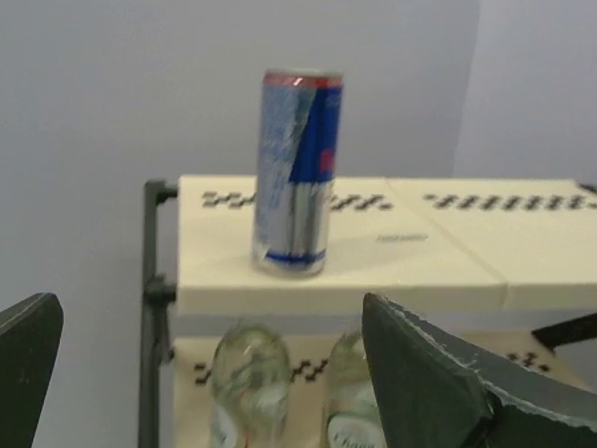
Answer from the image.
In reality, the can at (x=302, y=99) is 5 centimetres wide.
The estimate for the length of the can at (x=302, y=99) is 13 centimetres.
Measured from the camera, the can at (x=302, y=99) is 32 centimetres away.
